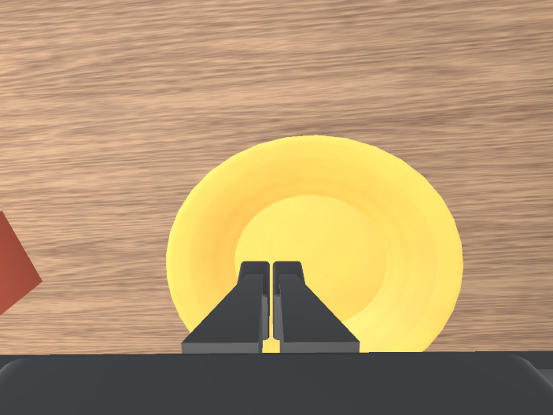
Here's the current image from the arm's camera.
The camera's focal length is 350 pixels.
The depth at pixel (x=545, y=55) is 148 millimeters.
A straight line from pixel (x=545, y=55) to the plate at (x=327, y=224) would be 119 millimeters long.
Pixel (x=53, y=142) lies at a distance from pixel (x=495, y=327) of about 260 millimeters.
A straight line from pixel (x=401, y=58) to pixel (x=145, y=275) would be 175 millimeters long.
The distance between the lens and the plate at (x=327, y=224) is 179 millimeters.
Pixel (x=107, y=100) sits 169 millimeters from the camera.
Of pixel (x=495, y=327) and pixel (x=401, y=58), the one with the larger depth is pixel (x=495, y=327).
